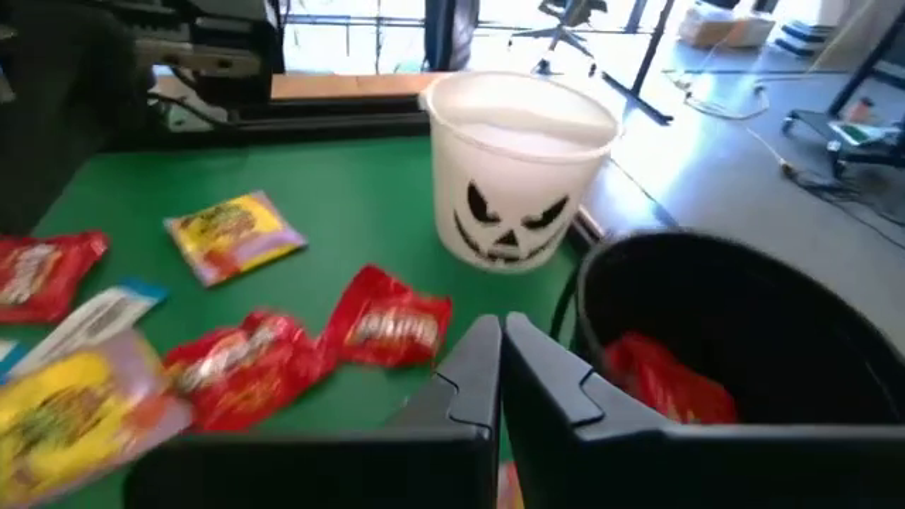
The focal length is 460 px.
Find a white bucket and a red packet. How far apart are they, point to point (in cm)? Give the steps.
White bucket: at (523, 133), depth ≈ 40.5 cm
Red packet: at (385, 331), depth ≈ 30.4 cm
Offset in the image plane ≈ 18.9 cm
Depth offset = 40.5 − 30.4 = 10.1 cm
Distance = √(offset in the image plane² + depth offset²) = √(18.9² + 10.1²) = 21.4 cm
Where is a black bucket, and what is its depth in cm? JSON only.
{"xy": [752, 324], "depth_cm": 25.8}
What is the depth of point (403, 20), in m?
3.288
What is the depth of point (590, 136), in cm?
37.5
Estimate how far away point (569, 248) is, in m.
0.416
